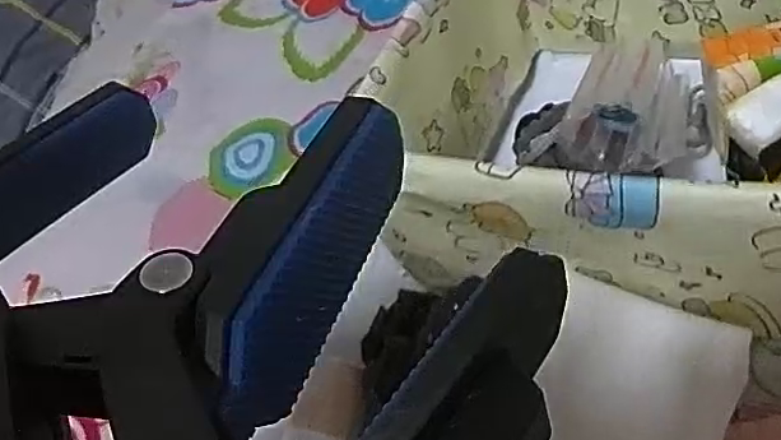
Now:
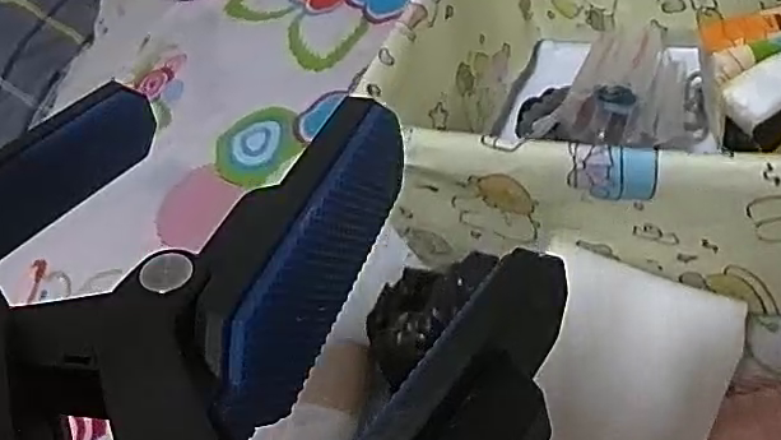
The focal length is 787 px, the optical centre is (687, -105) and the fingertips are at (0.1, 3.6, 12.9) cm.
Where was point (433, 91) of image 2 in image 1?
[428, 107]
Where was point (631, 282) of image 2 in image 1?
[632, 306]
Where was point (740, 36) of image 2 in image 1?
[745, 51]
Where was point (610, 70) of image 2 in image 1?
[611, 87]
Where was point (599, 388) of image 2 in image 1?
[599, 415]
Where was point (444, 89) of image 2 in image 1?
[438, 106]
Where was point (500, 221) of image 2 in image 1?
[496, 246]
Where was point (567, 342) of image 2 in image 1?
[567, 361]
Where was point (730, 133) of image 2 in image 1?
[735, 155]
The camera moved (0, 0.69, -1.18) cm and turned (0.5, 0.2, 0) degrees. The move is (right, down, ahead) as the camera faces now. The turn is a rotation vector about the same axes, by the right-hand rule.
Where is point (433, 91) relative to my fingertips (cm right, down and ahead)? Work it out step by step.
Same point in image 1: (428, 107)
Lens distortion: too large to triangulate
Depth ≈ 29.4 cm
Right of the camera ≈ -10.1 cm
Down from the camera ≈ 7.8 cm
From the fingertips = (right, down, depth) − fingertips = (-10.1, 7.8, 29.4) − (0.1, 3.6, 12.9) = (-10.2, 4.2, 16.5) cm
Between the fingers? no
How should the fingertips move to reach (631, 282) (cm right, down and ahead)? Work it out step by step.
Same point in image 1: (632, 306)
Lens distortion: too large to triangulate
Depth ≈ 23.8 cm
Right of the camera ≈ -1.9 cm
Down from the camera ≈ 12.8 cm
From the fingertips = (right, down, depth) − fingertips = (-1.9, 12.8, 23.8) − (0.1, 3.6, 12.9) = (-2.0, 9.2, 10.9) cm
Between the fingers? no
